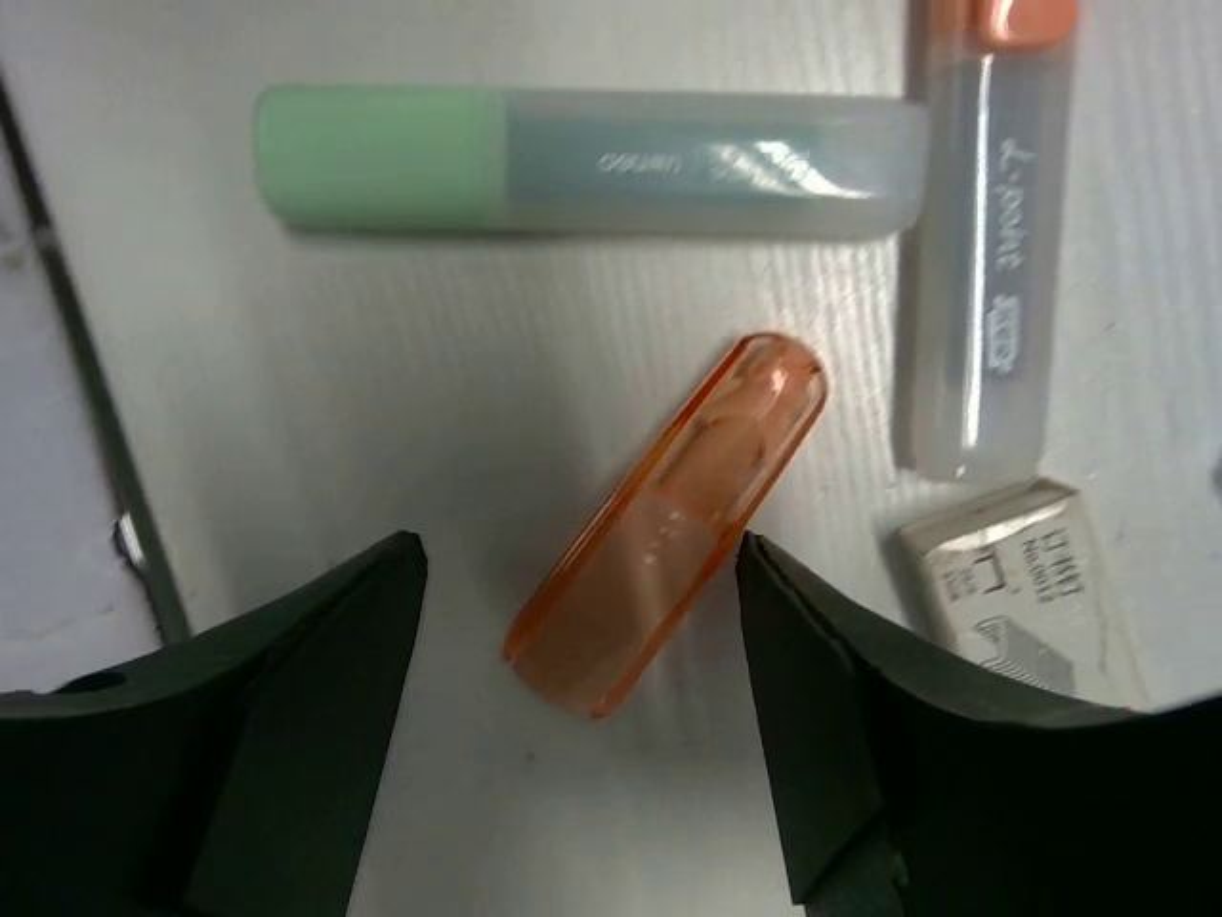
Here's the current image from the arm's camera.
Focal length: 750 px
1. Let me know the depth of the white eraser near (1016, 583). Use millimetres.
The depth is 135 mm.
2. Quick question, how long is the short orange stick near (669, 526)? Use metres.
It comes to about 0.084 m.
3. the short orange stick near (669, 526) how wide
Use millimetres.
It's about 24 mm across.
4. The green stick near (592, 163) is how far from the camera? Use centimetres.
12.8 cm, roughly.
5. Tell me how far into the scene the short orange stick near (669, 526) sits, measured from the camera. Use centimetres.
Maybe 14.1 cm.
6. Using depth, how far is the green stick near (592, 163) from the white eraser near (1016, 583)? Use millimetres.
About 106 mm, straight-line.
